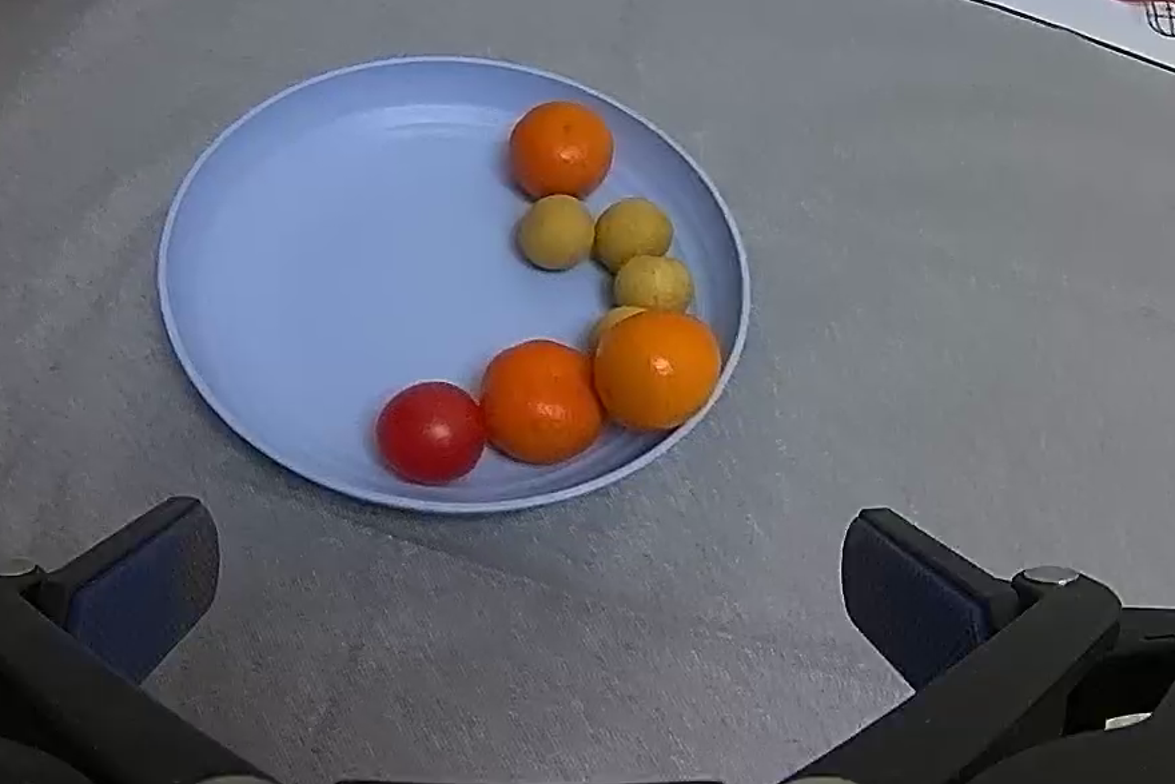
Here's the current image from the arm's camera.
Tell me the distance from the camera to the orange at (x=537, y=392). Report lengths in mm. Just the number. 286
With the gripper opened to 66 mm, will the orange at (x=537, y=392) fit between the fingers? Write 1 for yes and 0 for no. 1
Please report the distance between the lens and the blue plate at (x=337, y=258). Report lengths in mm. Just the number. 340
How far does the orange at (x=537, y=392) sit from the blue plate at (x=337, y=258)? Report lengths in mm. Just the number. 96
